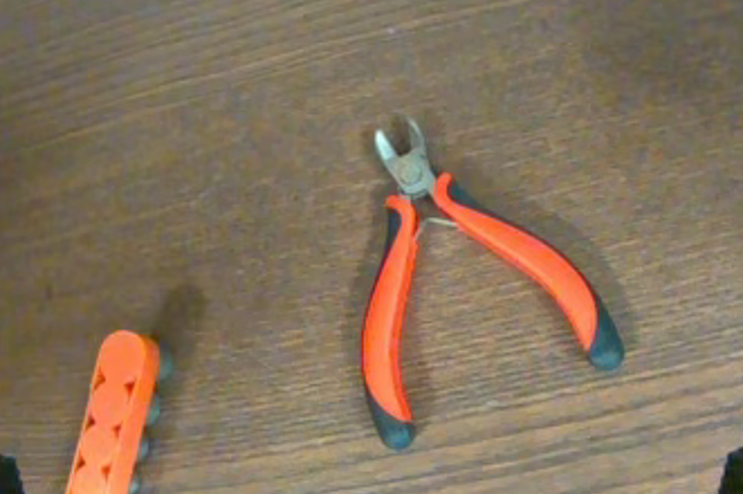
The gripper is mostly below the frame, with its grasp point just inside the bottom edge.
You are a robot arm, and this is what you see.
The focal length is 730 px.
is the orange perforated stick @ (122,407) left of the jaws Yes.
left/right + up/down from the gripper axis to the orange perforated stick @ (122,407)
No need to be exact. It's 3 inches left and 4 inches down.
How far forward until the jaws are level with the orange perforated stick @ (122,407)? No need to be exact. Around 5 inches forward.
